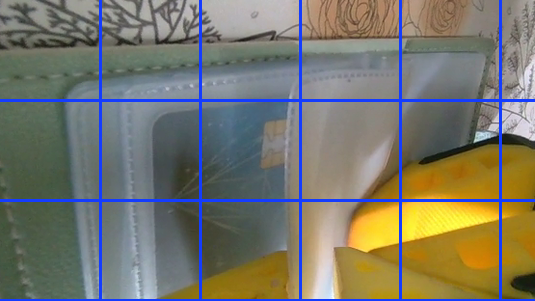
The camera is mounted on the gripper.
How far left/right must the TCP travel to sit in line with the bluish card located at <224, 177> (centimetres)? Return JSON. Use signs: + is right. {"right_cm": -2.1}
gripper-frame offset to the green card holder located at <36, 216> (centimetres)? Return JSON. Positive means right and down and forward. {"right_cm": -4.8, "down_cm": -3.1, "forward_cm": -1.9}
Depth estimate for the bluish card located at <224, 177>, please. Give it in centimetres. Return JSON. {"estimate_cm": 8.6}
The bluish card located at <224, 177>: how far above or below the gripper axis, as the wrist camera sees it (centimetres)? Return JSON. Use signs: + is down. {"down_cm": -2.5}
